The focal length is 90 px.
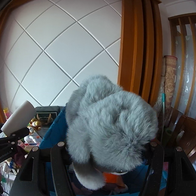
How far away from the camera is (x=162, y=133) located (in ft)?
3.26

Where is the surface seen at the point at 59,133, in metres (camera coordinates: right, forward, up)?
(-0.192, 0.399, -0.167)

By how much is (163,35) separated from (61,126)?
1541 millimetres

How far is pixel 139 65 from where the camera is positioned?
0.76 meters

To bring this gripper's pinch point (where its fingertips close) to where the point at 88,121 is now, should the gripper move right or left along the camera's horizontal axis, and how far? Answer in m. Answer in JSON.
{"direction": "left", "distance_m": 0.022}

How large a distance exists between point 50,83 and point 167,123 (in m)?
1.65

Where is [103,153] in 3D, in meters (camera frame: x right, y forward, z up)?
(0.004, 0.068, -0.046)

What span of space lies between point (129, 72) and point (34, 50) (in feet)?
3.14

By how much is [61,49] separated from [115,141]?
0.89m

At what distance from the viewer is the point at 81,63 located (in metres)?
0.81

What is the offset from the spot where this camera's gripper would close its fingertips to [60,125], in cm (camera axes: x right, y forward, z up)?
(-20.8, 30.2, -9.5)

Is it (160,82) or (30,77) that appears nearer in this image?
(30,77)

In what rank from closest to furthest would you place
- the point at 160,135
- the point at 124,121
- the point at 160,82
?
the point at 124,121 < the point at 160,82 < the point at 160,135

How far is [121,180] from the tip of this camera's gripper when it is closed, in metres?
0.38

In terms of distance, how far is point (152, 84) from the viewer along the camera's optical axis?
88.5 centimetres

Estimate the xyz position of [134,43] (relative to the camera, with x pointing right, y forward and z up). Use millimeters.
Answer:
(327, 710, 509)

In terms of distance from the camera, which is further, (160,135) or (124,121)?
(160,135)

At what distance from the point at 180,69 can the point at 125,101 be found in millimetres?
1437

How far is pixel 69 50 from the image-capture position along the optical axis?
745 mm

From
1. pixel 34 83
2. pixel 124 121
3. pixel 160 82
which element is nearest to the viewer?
pixel 124 121

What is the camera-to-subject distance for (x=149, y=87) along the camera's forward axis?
85.4 centimetres

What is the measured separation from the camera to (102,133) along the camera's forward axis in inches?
2.92

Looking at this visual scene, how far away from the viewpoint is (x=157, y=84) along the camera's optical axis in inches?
34.16

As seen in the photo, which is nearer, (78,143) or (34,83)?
(78,143)

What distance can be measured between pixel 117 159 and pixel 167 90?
120.9 cm

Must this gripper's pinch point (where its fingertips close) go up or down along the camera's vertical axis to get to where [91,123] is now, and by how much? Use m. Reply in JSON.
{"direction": "up", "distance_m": 0.019}

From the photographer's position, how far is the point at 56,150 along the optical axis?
2.58 inches
